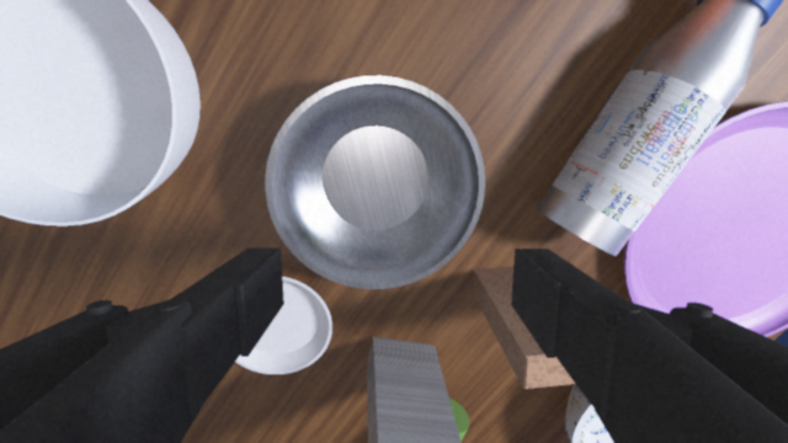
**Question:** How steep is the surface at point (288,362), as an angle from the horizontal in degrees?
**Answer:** 49

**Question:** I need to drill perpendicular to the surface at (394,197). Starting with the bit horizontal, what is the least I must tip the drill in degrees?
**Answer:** 90

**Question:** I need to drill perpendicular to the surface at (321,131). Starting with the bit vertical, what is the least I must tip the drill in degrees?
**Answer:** 31

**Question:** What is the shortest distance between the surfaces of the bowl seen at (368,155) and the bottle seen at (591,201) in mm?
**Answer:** 34

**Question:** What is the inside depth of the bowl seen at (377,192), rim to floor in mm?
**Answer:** 25

